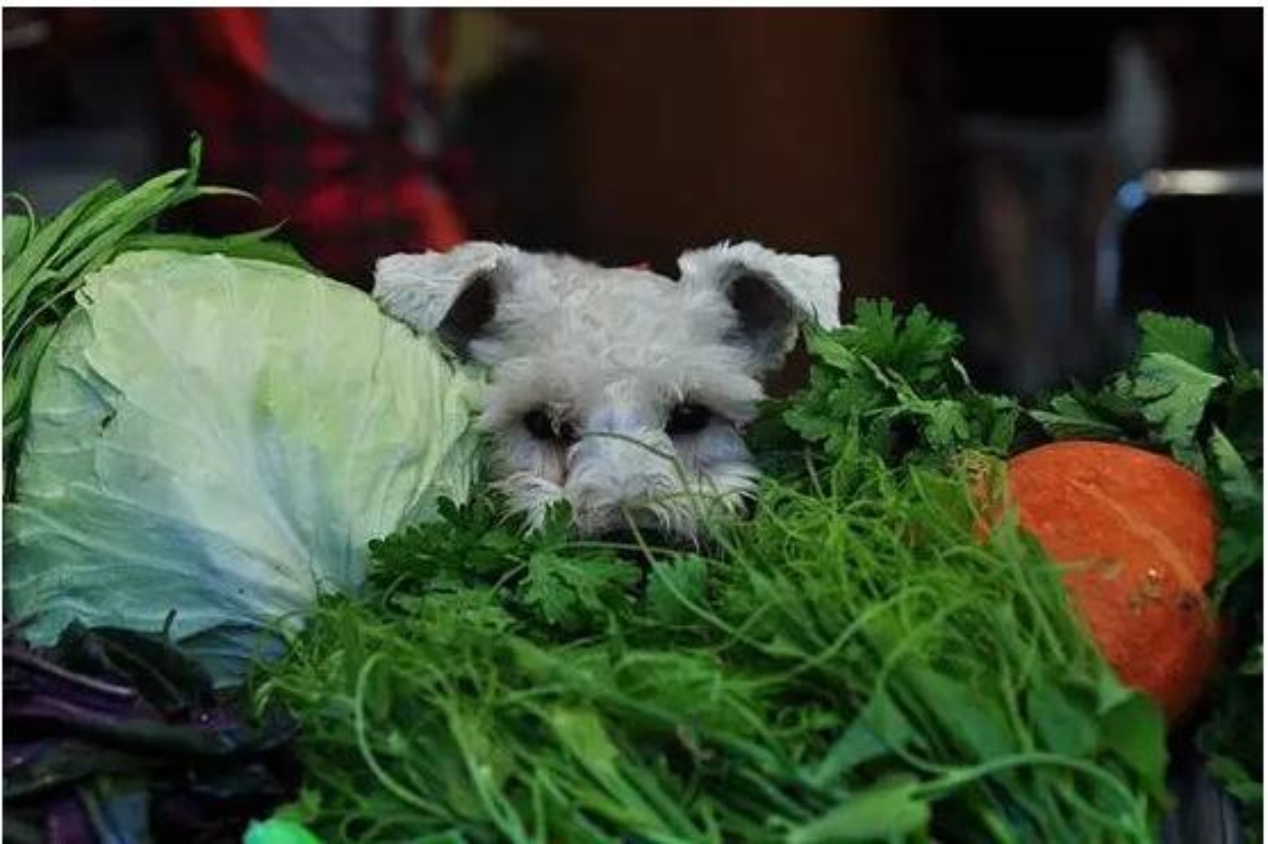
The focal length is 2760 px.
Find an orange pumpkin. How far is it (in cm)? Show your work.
Location: (1130, 558)
Endpoints: (1068, 442), (1200, 692)
Apparent span = √((1200 - 1068)² + (692 - 442)²) = 283 px
Real span ≈ 13.0 cm
Distance = focal length · real span / apparent span = 2760 · 13.0 / 283 = 126.8 cm
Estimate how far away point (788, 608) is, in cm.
121.3
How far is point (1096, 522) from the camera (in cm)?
127.5
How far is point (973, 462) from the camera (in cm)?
133.0
